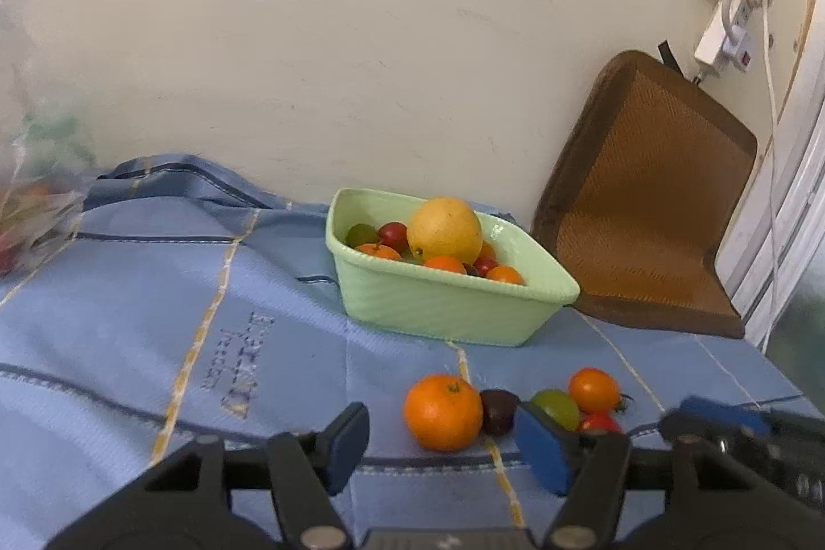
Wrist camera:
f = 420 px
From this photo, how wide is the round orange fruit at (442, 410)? roughly 3.6 centimetres
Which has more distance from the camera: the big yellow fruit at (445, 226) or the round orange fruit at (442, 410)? the big yellow fruit
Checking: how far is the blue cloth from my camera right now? roughly 16.1 centimetres
